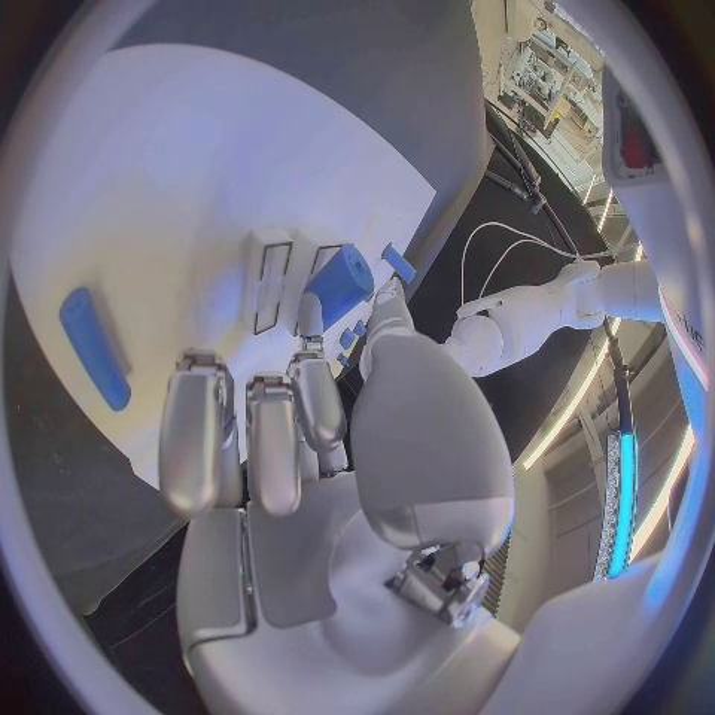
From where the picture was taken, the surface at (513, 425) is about 82.8 cm away.
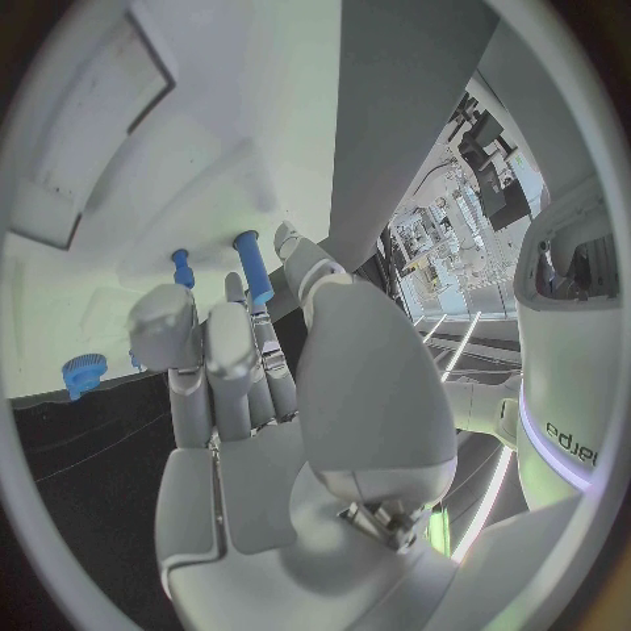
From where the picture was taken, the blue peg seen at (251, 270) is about 12.4 cm away.
